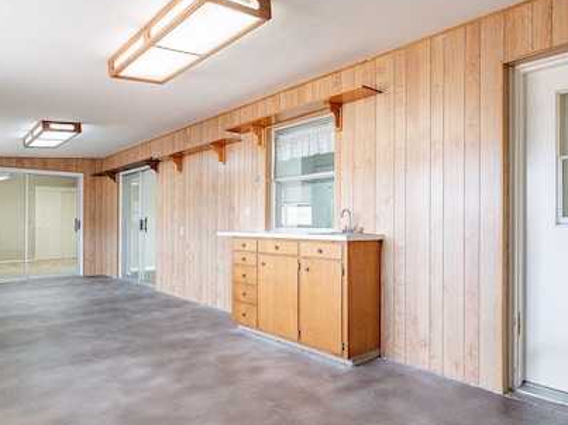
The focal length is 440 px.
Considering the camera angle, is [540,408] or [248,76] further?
[248,76]

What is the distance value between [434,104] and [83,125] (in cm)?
502

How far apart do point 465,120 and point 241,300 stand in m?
2.82

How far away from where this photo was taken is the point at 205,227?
6.19 m

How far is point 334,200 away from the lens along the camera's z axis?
4131 mm

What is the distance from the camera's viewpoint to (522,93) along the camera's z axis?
9.43 feet

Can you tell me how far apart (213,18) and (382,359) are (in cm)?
284

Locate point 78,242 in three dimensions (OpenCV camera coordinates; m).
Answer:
(-4.51, 0.67, 9.91)

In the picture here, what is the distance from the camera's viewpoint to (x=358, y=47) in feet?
11.3

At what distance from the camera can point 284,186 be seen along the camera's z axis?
4947 mm

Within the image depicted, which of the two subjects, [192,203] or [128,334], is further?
[192,203]

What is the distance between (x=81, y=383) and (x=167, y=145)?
4.43 metres

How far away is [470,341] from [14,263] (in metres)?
10.0

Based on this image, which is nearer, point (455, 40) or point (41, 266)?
point (455, 40)

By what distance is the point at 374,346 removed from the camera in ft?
11.7

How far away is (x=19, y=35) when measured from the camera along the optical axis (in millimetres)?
3247

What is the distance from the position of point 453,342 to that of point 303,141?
8.16 ft

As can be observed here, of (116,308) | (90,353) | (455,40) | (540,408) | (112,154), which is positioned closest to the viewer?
(540,408)

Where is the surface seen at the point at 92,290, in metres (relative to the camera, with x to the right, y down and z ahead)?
(-3.22, 1.32, 7.58)

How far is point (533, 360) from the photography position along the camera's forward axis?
9.27ft

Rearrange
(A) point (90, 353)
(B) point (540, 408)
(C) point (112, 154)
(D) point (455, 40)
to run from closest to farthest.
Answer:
(B) point (540, 408) → (D) point (455, 40) → (A) point (90, 353) → (C) point (112, 154)

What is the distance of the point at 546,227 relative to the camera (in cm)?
279

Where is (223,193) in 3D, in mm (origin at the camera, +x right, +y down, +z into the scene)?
(-784, -250, 5795)
